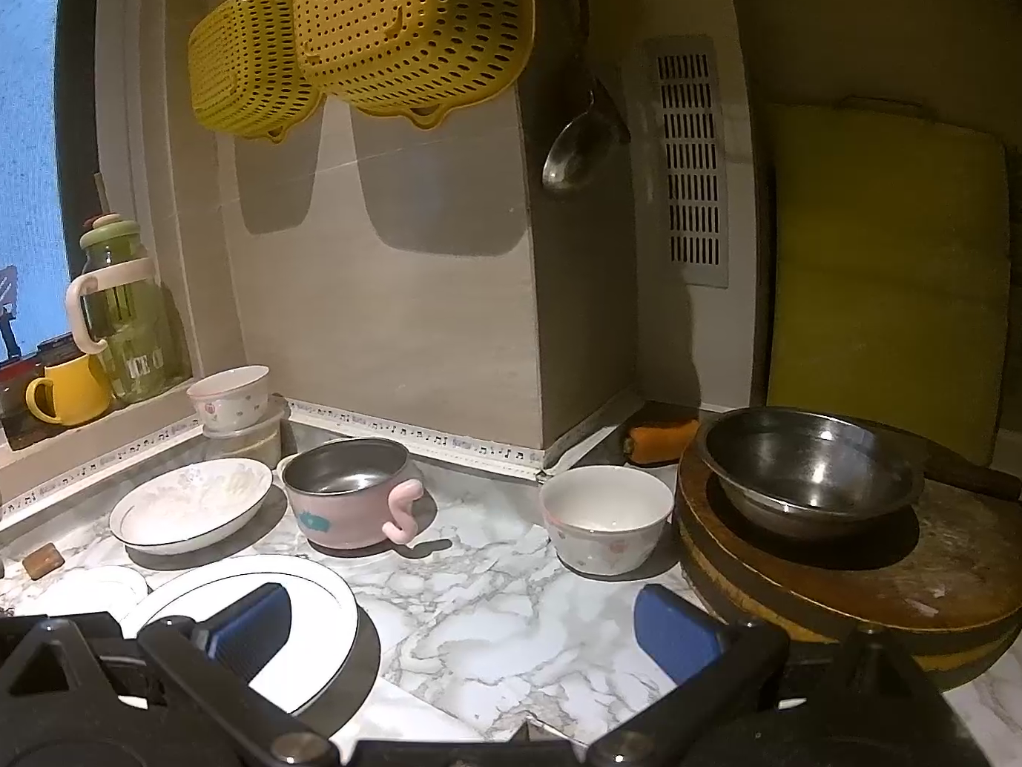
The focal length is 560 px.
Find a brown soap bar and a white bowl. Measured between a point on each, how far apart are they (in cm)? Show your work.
Brown soap bar: at (41, 561), depth ≈ 49.7 cm
White bowl: at (586, 494), depth ≈ 49.5 cm
Offset in the image plane ≈ 60.6 cm
Depth offset = 49.7 − 49.5 = 0.2 cm
Distance = √(offset in the image plane² + depth offset²) = √(60.6² + 0.2²) = 60.6 cm
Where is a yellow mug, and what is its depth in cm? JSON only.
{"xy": [78, 391], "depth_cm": 56.8}
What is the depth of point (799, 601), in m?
0.301
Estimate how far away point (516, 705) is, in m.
0.332
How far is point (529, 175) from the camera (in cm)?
40.2
